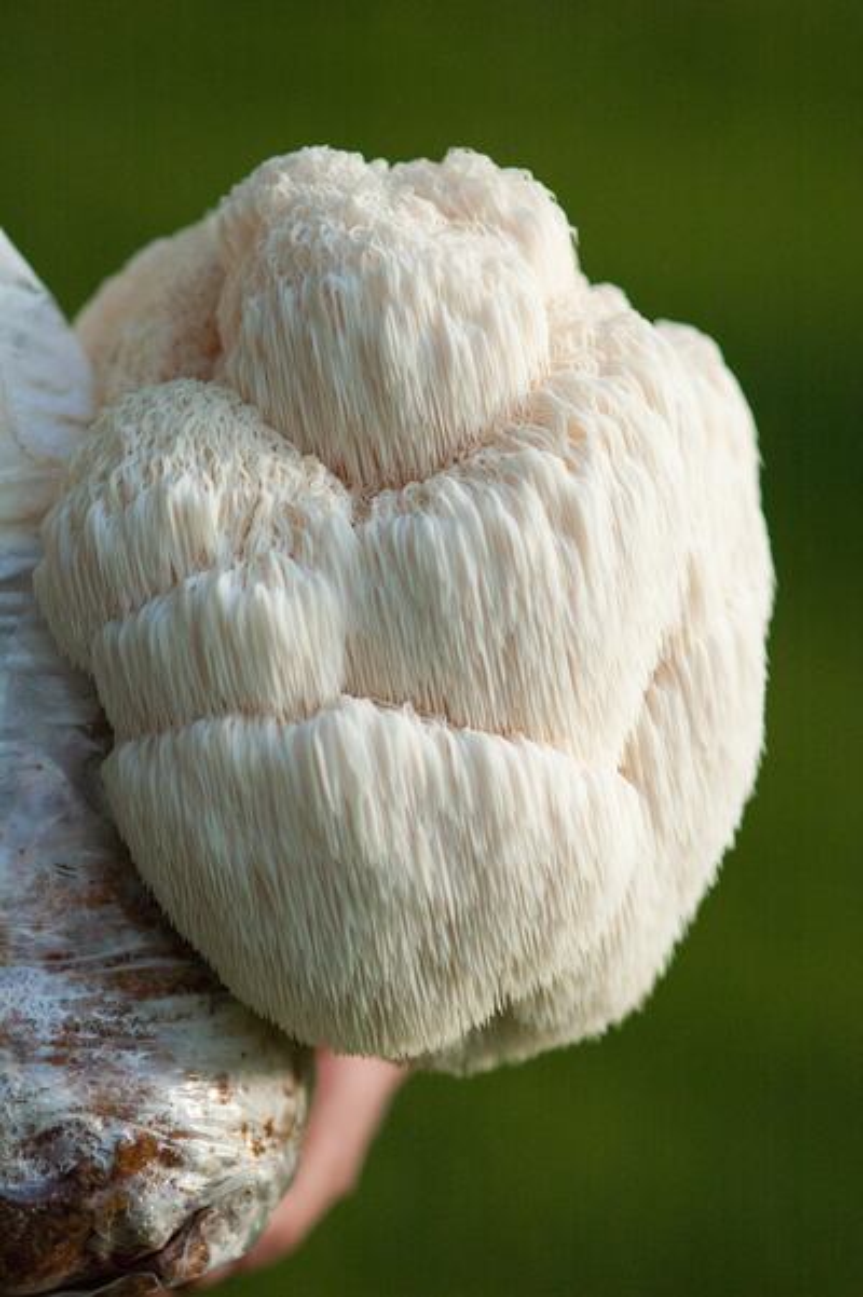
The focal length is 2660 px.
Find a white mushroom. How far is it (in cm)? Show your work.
Position in the image: (419, 609)
Edge pixels: (354, 156), (477, 1062)
Apparent span = √((477 − 354)² + (1062 − 156)²) = 914 px
True span ≈ 17.5 cm
Distance = focal length × true span ÷ apparent span = 2660 × 17.5 ÷ 914 = 50.9 cm
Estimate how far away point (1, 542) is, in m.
0.546
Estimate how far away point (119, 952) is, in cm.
53.2
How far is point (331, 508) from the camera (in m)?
0.505
